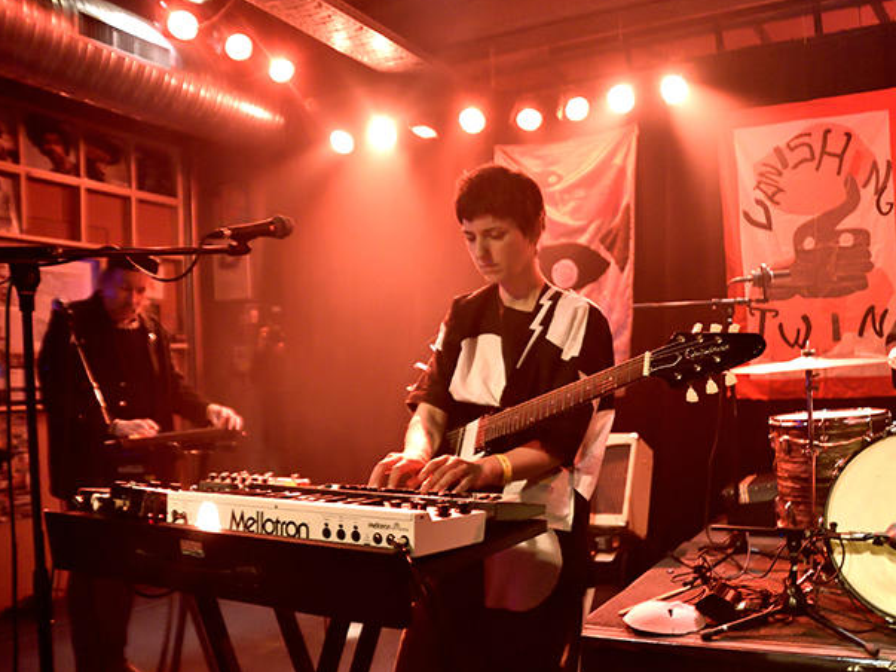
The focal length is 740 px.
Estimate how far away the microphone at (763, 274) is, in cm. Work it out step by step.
Edges: (733, 277), (790, 277)
Physical size parallel to the image plane ~ 27.2 cm
Size in pixels = 790 - 733 = 57 px
Depth = focal length * physical size / size in pixels = 740 * 27.2 / 57 = 353.1 cm
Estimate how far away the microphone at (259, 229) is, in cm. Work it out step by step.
Edges: (215, 232), (294, 227)
Physical size parallel to the image plane ~ 19.3 cm
Size in pixels = sqrt((294 - 215)**2 + (232 - 227)**2) = 79 px
Depth = focal length * physical size / size in pixels = 740 * 19.3 / 79 = 180.8 cm
